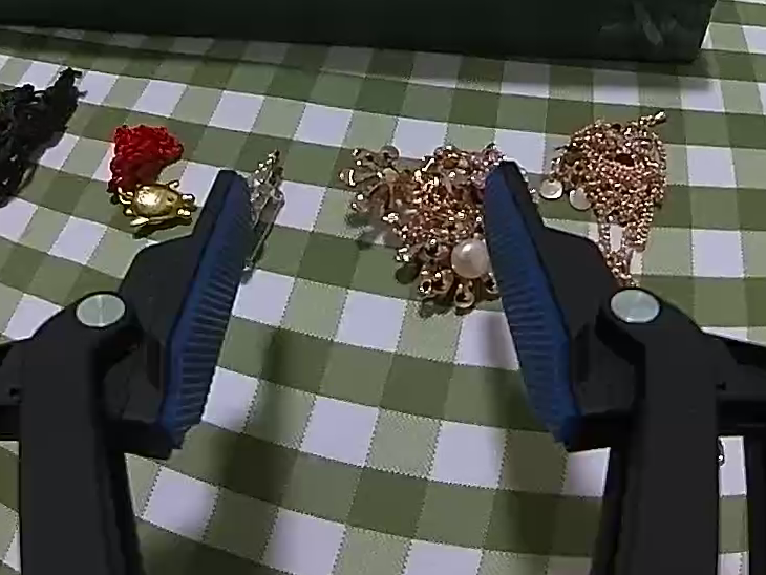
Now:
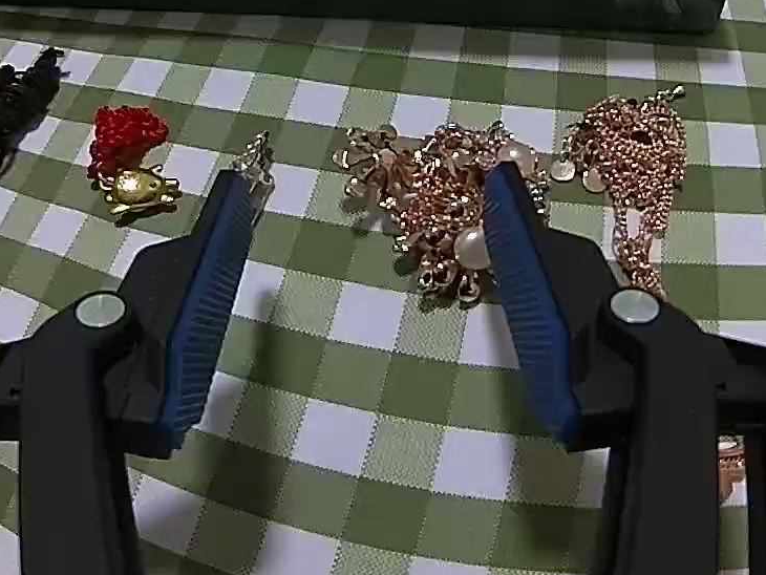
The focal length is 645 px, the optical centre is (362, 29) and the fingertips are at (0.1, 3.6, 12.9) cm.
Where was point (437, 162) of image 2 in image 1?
[435, 181]
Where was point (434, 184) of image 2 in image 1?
[433, 200]
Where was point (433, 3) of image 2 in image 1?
[431, 33]
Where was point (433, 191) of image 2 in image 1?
[432, 207]
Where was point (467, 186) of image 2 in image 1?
[463, 202]
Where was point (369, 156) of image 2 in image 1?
[374, 175]
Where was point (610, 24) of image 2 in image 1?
[596, 54]
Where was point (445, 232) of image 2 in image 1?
[443, 244]
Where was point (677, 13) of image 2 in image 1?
[659, 43]
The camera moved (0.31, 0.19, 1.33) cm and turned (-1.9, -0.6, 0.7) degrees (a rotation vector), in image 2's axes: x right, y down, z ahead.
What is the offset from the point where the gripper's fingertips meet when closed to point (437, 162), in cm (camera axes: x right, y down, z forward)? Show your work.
Match in image 1: (435, 181)
Lens distortion: small
With the camera's turn undone = (435, 181) rotated by (1.9, 0.6, -0.7) degrees = (443, 158)
Disparity in x = 443 - 437 = 6 px, too small to triangulate
Depth ~ 14.9 cm
Right of the camera = (x - centre x) * depth / focal length = (437 - 362) * 14.9 / 645 = 1.7 cm
Down from the camera = (y - centre y) * depth / focal length = (162 - 29) * 14.9 / 645 = 3.1 cm
Offset = (right, down, depth) - fingertips = (1.7, 3.1, 14.9) - (0.1, 3.6, 12.9) = (1.6, -0.5, 2.0) cm
Would the fingertips close on that exact spot? no
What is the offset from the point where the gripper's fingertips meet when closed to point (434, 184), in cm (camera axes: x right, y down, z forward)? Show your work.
Match in image 1: (433, 200)
Lens distortion: small
With the camera's turn undone = (433, 200) rotated by (1.9, 0.6, -0.7) degrees = (441, 177)
Disparity in x = 441 - 434 = 7 px, too small to triangulate
Depth ~ 14.4 cm
Right of the camera = (x - centre x) * depth / focal length = (434 - 362) * 14.4 / 645 = 1.6 cm
Down from the camera = (y - centre y) * depth / focal length = (184 - 29) * 14.4 / 645 = 3.5 cm
Offset = (right, down, depth) - fingertips = (1.6, 3.5, 14.4) - (0.1, 3.6, 12.9) = (1.5, -0.1, 1.5) cm
Would the fingertips close on that exact spot? maybe
